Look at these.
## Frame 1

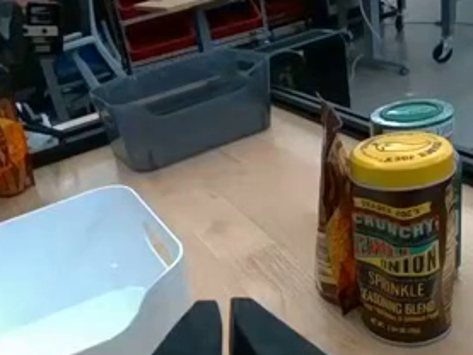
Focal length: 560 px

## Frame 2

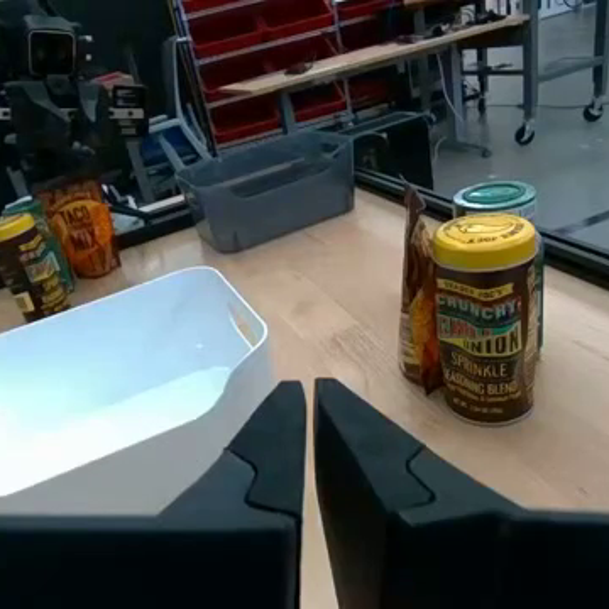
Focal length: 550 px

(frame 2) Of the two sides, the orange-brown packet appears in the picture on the right.
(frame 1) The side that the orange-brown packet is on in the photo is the right.
